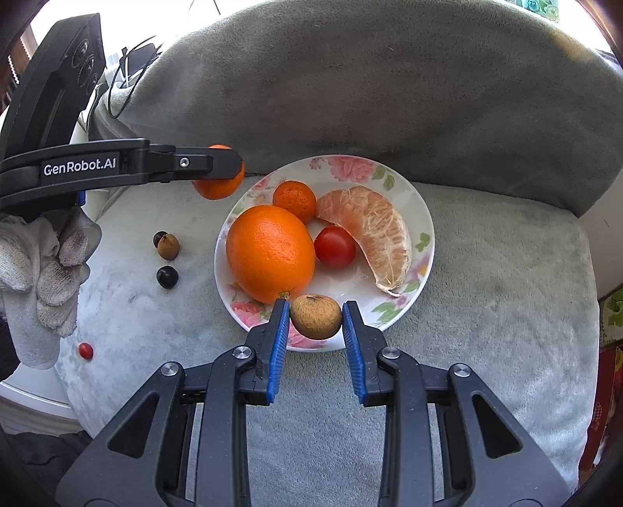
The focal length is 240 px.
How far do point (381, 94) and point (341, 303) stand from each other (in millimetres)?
165

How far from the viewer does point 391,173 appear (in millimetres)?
197

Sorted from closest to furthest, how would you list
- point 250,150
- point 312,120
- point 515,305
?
point 515,305 → point 312,120 → point 250,150

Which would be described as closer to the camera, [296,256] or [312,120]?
[296,256]

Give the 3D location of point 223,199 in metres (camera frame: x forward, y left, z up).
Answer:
(0.278, 0.109, 0.057)

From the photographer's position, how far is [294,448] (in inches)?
4.98

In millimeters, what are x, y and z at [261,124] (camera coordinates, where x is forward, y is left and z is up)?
(211, 50, 118)

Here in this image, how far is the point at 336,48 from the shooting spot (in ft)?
0.431

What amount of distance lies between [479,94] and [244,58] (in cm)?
18.5

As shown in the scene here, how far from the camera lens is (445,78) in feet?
0.403

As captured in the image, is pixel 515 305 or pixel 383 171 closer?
pixel 515 305

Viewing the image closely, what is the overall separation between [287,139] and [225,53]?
0.109m

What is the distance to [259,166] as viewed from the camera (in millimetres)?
270

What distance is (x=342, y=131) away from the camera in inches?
8.00

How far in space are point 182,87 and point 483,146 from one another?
11.18 inches

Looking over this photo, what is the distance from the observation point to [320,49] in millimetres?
134

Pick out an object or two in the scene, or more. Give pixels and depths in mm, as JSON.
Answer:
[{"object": "brownish fruit", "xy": [316, 316], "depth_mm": 109}, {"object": "floral plate", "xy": [422, 218], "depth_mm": 169}, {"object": "flat grey padded seat", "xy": [498, 280], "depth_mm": 153}]

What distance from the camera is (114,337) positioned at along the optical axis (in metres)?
0.212
